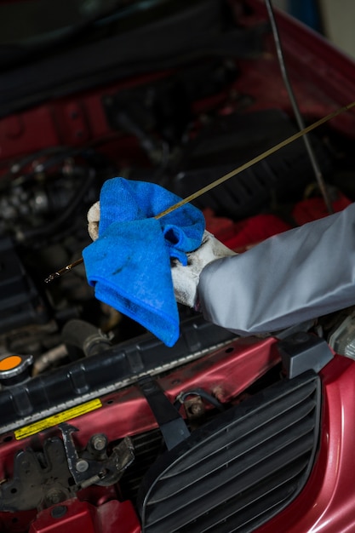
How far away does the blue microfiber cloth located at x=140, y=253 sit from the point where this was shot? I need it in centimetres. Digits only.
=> 106.9
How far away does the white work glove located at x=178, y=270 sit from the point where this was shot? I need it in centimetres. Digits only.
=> 112.5
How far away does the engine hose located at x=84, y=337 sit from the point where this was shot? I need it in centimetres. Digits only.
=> 136.9
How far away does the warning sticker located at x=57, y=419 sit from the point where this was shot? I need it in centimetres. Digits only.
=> 125.7
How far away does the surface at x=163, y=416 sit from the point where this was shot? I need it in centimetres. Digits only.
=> 120.0
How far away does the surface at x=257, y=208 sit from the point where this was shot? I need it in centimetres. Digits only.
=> 159.6
